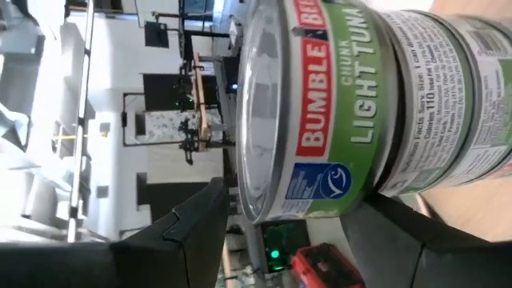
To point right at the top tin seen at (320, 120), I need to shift 8 mm right and 37 mm up.
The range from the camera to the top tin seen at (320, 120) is 75 mm.
